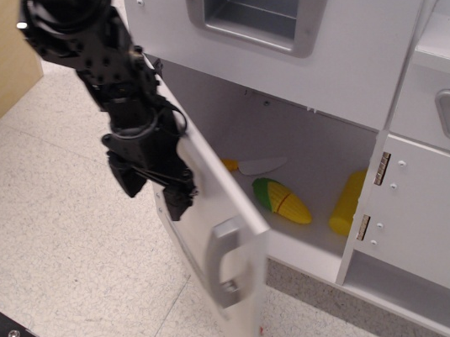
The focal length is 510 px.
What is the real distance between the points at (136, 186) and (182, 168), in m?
0.089
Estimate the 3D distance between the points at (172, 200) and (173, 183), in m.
0.016
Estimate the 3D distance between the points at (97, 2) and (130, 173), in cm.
23.0
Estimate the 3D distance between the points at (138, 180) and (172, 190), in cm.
7.6
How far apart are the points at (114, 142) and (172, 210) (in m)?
0.082
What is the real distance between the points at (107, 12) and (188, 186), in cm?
18.7
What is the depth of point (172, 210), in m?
0.462
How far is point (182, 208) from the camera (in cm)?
48.0
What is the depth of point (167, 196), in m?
0.446
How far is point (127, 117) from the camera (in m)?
0.404
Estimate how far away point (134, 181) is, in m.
0.503
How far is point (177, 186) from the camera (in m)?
0.442
